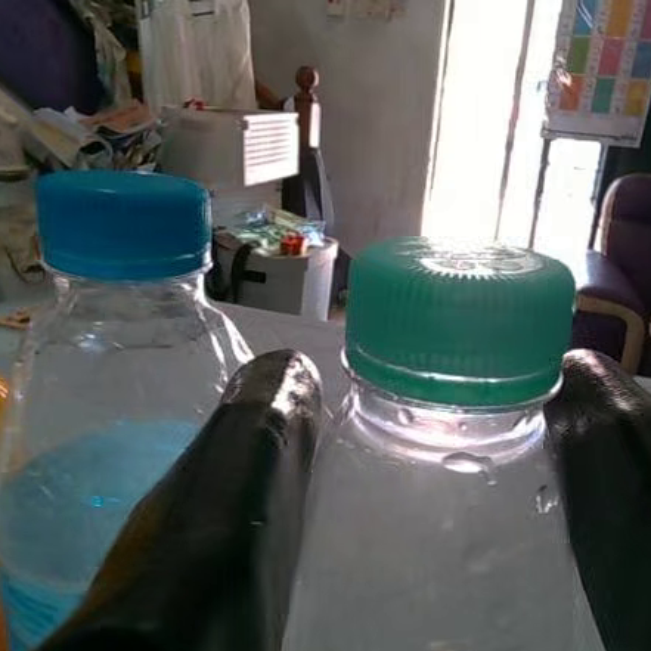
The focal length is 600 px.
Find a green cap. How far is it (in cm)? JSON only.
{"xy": [458, 325], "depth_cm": 7.7}
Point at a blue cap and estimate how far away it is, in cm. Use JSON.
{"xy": [109, 225], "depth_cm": 12.4}
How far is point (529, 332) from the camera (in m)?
0.079
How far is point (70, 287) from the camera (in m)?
0.132
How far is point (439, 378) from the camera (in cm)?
8.1
